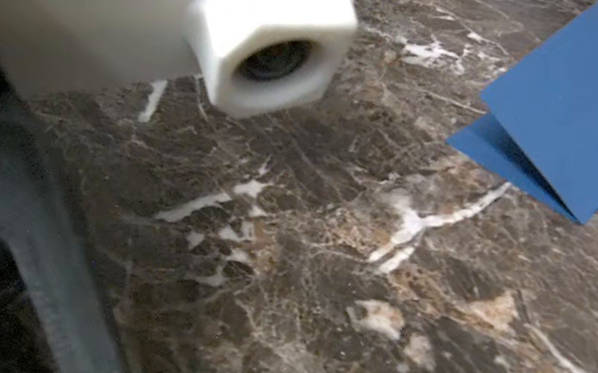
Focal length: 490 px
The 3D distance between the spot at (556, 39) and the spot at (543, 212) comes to 0.078 m.
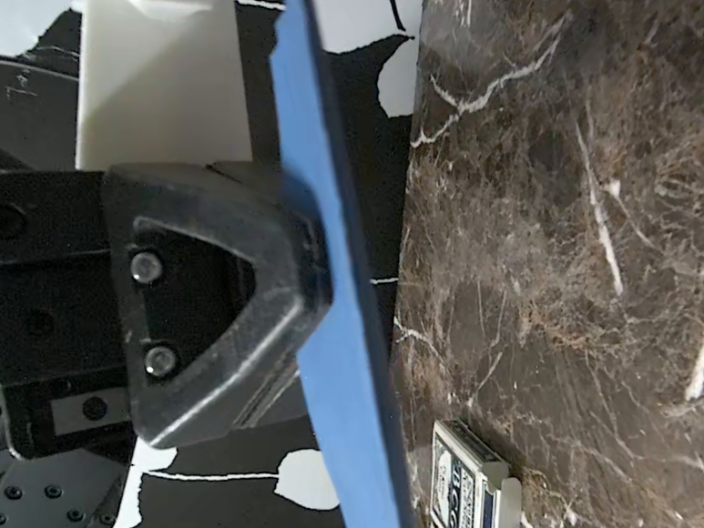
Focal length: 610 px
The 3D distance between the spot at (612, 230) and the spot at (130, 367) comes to 0.192 m.
